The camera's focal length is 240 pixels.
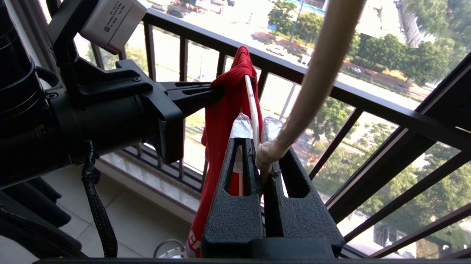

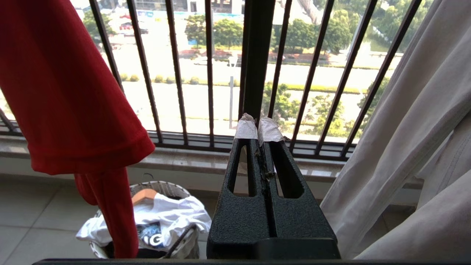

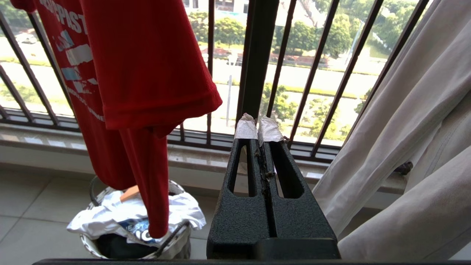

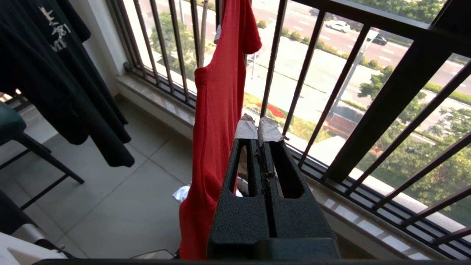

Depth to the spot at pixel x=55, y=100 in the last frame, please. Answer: ~62.6 centimetres.
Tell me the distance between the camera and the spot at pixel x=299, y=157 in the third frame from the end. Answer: ~109.8 centimetres.
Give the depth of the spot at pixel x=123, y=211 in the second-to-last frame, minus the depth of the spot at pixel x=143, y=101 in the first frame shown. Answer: 64.2 centimetres.
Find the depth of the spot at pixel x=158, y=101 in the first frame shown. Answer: ~16.6 centimetres.
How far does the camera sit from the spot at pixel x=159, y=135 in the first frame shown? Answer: ~17.6 centimetres.
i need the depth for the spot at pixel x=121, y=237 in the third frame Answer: ~79.0 centimetres.
